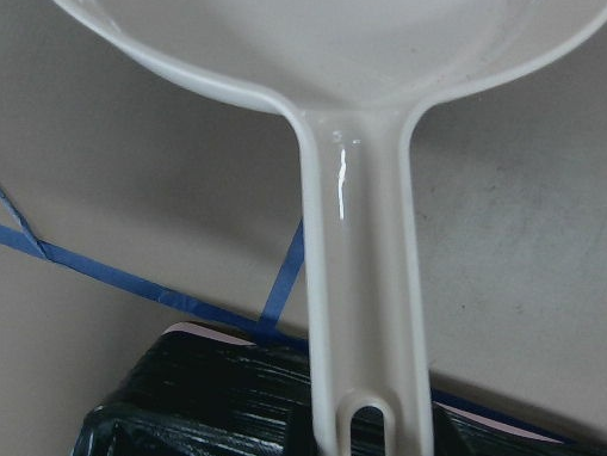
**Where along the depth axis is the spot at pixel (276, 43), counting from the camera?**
21.3 centimetres

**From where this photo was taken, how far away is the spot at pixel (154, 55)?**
14.9 centimetres

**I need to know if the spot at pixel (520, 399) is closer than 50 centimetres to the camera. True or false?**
true

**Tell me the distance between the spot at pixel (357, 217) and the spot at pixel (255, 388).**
12.6 centimetres

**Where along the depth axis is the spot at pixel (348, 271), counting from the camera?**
14.5 centimetres

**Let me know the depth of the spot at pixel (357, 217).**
14.9 centimetres

